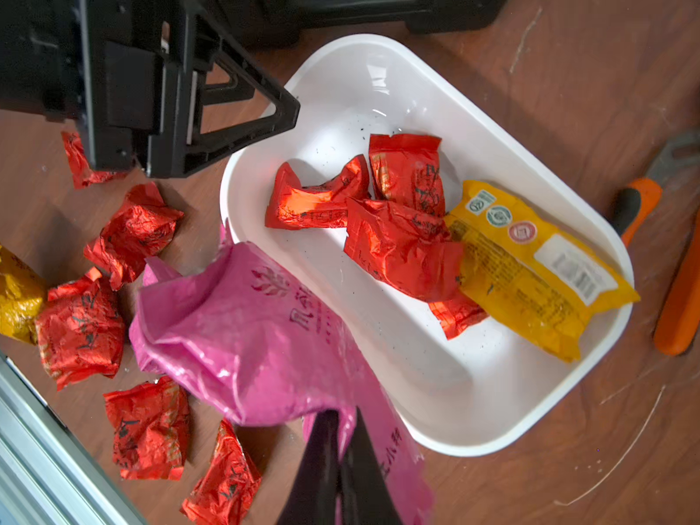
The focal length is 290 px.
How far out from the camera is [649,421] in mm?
229

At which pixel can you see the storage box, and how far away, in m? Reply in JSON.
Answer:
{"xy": [425, 373], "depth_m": 0.244}

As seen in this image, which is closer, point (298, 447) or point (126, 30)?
point (126, 30)

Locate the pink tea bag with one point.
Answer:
(243, 327)

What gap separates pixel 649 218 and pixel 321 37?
291 millimetres

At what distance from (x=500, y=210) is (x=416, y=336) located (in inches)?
4.38

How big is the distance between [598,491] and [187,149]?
13.90 inches

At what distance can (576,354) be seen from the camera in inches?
6.35

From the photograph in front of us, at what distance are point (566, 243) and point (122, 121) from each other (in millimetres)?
220

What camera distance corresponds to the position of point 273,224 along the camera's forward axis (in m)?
0.24

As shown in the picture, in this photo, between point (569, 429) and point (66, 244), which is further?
point (66, 244)

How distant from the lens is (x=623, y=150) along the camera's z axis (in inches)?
8.97

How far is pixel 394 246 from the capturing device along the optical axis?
19.4cm

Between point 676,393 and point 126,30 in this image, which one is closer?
point 126,30

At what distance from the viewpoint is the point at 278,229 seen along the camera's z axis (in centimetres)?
25.4

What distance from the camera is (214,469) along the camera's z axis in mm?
245

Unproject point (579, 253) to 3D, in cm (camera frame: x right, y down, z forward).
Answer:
(12.4, -0.4, 16.3)

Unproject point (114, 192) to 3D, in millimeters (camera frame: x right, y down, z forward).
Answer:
(-227, -63, 275)

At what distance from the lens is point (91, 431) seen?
0.931 feet
